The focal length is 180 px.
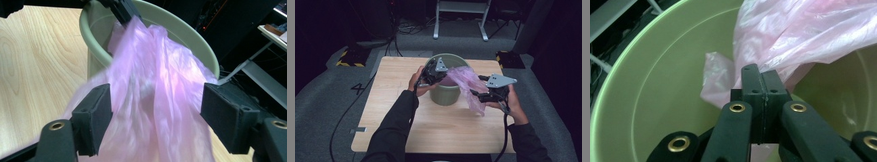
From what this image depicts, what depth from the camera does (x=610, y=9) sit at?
5.339 feet

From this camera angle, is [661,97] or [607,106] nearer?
[607,106]

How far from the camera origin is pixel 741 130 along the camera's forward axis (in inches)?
2.42

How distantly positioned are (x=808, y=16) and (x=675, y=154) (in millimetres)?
116

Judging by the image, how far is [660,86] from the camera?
0.665ft

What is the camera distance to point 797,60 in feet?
0.353

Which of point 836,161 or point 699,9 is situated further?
point 699,9

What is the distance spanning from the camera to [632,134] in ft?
0.522

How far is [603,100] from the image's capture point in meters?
0.151

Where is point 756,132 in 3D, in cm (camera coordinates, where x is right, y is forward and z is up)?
(1.1, 8.8, -2.5)

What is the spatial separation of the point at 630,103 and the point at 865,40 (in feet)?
0.615

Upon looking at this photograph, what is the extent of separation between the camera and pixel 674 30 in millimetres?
206

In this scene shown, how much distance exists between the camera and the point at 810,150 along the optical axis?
0.052m

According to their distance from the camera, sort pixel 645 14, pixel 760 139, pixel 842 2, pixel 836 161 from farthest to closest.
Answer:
pixel 645 14
pixel 842 2
pixel 760 139
pixel 836 161

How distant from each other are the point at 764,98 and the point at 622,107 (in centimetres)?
13.7

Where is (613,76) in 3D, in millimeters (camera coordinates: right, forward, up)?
(-105, 165, 5)

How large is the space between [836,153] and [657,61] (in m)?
0.192

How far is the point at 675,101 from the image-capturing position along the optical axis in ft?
0.710

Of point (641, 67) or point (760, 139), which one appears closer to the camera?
point (760, 139)

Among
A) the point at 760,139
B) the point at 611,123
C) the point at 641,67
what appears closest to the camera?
the point at 760,139

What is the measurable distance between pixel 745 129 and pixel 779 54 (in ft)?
0.223

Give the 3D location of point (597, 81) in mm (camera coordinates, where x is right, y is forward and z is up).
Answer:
(-1182, 1635, 1)

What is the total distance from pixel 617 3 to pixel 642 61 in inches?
73.65
